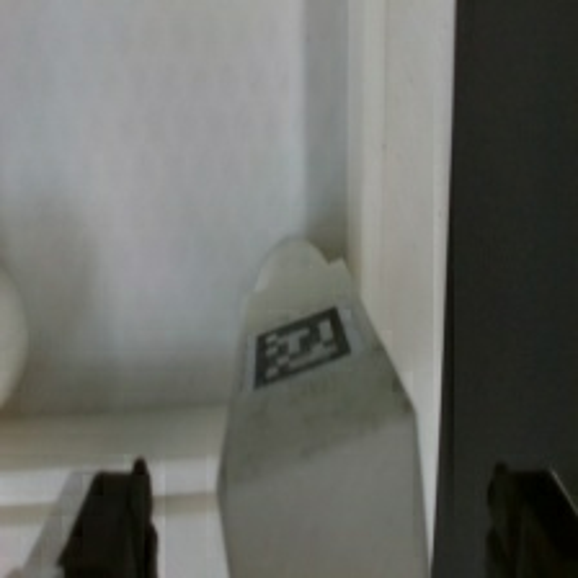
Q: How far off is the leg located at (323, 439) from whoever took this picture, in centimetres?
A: Somewhere near 6.5 centimetres.
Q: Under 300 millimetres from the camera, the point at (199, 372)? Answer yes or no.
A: yes
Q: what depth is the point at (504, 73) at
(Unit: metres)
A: The camera is 0.149 metres from the point at (504, 73).
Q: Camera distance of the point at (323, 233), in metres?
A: Approximately 0.150 metres.
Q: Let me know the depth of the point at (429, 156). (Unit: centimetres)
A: It's 12.4 centimetres away.
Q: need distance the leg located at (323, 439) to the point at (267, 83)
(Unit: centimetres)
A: I'd say 9.5 centimetres.
